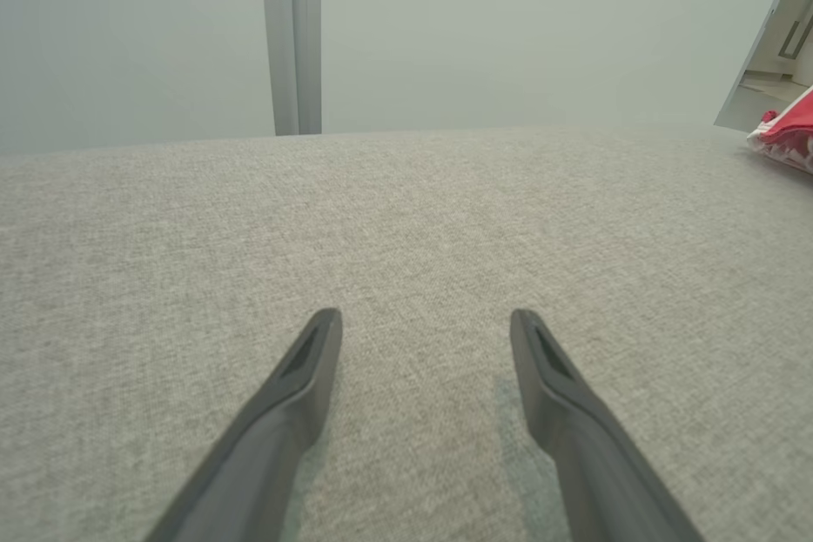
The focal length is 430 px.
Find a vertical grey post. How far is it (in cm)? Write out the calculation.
Position in the image: (286, 64)
Endpoints: (269, 67), (320, 67)
Size in the image = 320 - 269 = 51 px
Physical size ≈ 6.6 cm
Depth = focal length × physical size / size in the image = 430 × 6.6 / 51 = 55.6 cm
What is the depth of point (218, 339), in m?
0.115
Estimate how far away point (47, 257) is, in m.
0.134
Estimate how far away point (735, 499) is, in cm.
9.7
